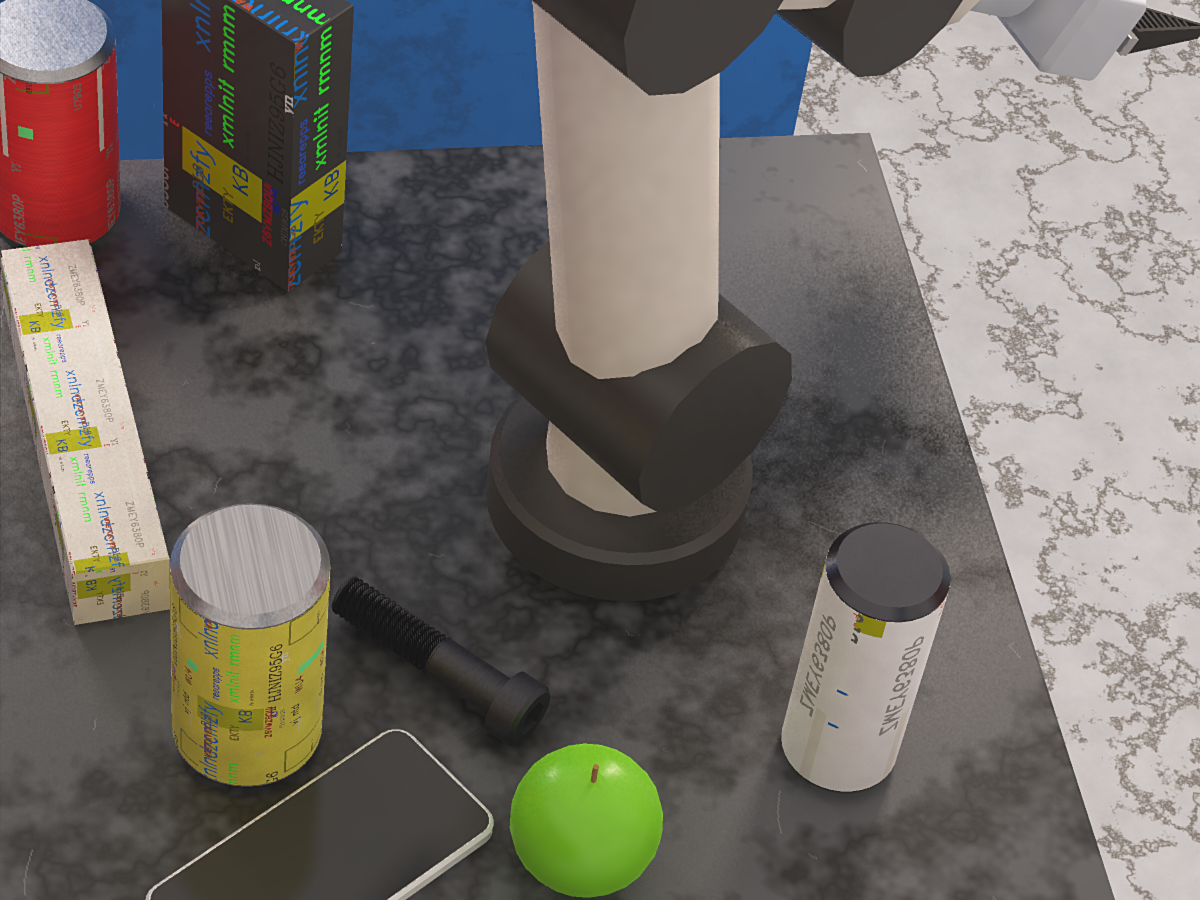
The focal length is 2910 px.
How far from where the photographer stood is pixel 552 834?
47.92 inches

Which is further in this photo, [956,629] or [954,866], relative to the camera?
[956,629]

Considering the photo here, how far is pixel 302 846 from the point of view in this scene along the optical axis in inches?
49.18

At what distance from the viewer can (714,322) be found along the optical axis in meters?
1.28

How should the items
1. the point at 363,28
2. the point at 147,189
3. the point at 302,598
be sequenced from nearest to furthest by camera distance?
the point at 302,598, the point at 147,189, the point at 363,28

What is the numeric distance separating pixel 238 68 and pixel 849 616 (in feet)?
1.35

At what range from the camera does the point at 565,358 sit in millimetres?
1293

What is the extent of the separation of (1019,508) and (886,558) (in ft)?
4.66

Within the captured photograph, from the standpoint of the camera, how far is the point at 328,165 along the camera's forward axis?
1.44 metres

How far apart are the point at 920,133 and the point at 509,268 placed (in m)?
1.50

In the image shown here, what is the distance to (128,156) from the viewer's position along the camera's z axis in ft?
5.67

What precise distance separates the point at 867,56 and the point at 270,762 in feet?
1.37

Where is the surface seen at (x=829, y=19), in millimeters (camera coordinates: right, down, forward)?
(102, -192, 1301)

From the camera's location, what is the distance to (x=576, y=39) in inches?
43.42

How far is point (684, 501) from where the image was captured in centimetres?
133.0

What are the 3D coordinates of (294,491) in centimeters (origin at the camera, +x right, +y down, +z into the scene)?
(-14.6, 2.0, 138.9)

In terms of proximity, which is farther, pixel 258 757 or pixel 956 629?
pixel 956 629
